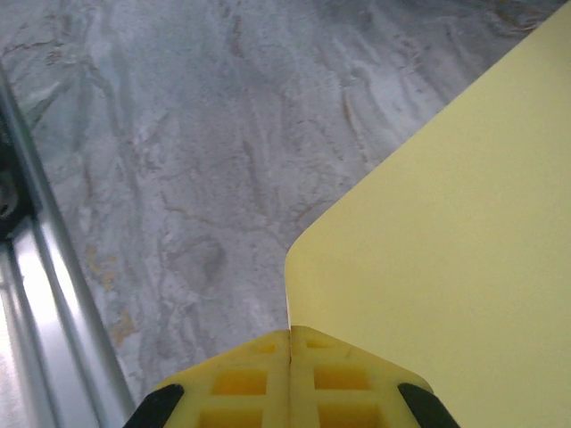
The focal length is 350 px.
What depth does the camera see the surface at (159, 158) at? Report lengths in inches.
8.7 in.
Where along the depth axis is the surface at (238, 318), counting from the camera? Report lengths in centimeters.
16.7 cm.
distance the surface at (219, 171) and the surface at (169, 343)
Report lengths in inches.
3.8 in.
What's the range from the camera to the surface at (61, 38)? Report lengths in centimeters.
31.7 cm.
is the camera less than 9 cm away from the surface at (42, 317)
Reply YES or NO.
NO.
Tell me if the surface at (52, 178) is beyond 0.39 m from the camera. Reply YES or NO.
NO.
